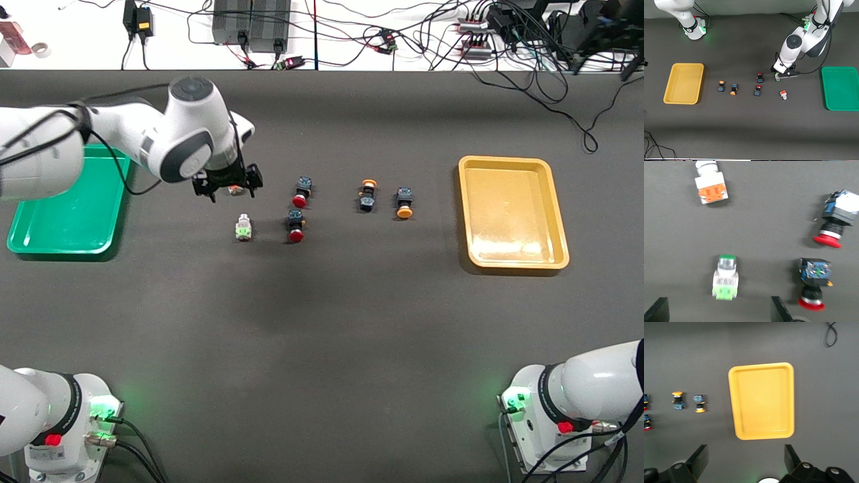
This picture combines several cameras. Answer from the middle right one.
Input: Operator here: in the gripper camera, should I jog up or down to aim at the orange-capped grey button at (711, 183)?
Output: Up
Input: From the wrist camera view, is the orange-capped grey button at (711, 183) on the gripper's left side?
Output: Yep
Input: What's the remaining forward stroke to the orange-capped grey button at (711, 183) in centimeters?
Output: 8.0 cm
